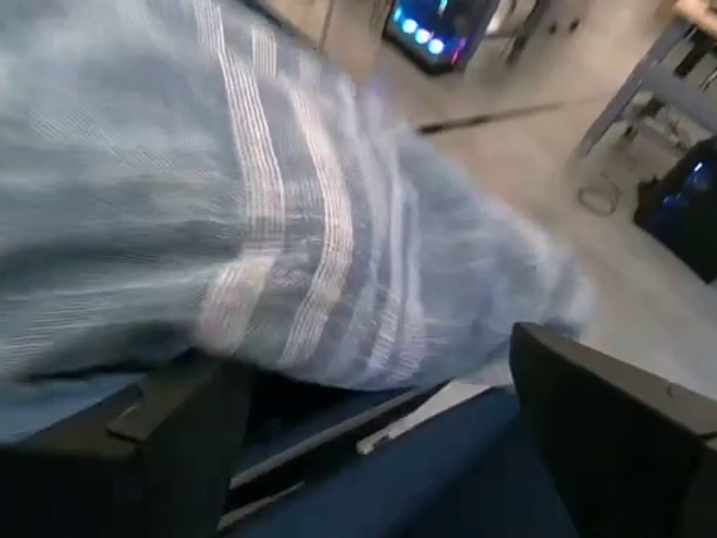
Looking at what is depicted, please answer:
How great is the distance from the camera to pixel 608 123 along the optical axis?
273.9 centimetres

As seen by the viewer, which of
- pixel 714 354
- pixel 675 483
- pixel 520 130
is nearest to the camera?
pixel 675 483

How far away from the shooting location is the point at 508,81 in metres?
3.09

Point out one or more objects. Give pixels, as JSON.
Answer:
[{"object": "garment", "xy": [236, 224]}]

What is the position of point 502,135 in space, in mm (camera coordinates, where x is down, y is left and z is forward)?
(-722, -775, 2643)

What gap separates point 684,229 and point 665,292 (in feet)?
1.34

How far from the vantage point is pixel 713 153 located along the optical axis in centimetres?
217.2

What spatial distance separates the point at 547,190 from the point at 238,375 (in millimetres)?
2516

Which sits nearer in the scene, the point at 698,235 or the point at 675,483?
the point at 675,483

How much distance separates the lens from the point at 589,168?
105.62 inches

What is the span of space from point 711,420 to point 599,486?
2.1cm

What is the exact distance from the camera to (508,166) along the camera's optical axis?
243.5 cm

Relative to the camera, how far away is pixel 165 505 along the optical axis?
0.06 m

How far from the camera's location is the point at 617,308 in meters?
1.94

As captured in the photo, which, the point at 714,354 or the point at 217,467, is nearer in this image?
the point at 217,467

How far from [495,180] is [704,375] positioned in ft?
3.73

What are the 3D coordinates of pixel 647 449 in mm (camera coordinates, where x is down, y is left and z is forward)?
(25, -40, 69)

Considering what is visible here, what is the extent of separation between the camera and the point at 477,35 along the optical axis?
272.7 cm
